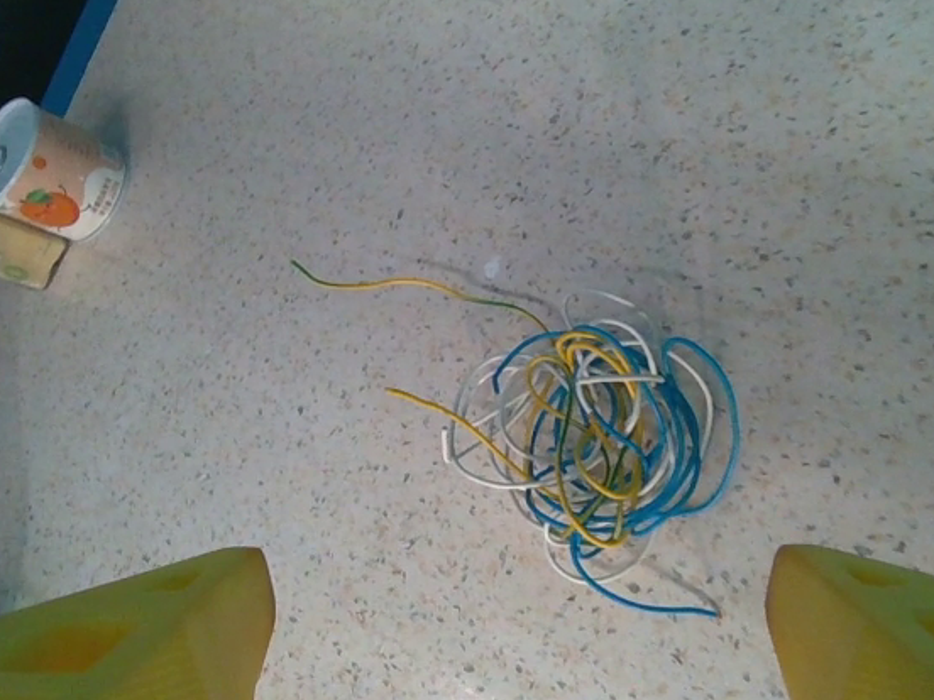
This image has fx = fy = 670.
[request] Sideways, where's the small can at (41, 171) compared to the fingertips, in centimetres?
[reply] 29.2 cm left.
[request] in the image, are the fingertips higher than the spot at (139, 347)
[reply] No.
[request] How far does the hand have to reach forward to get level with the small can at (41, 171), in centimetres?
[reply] 33.9 cm.
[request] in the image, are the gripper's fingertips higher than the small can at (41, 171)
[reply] No.
